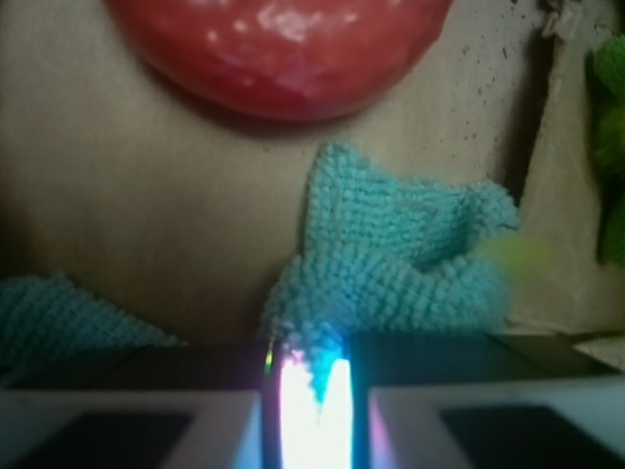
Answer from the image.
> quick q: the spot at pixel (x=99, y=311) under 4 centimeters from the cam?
nope
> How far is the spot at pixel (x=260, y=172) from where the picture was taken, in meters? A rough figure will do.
about 0.07 meters
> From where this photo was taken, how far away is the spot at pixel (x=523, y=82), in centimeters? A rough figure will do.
about 8 centimeters
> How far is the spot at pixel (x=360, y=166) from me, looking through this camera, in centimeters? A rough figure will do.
about 7 centimeters
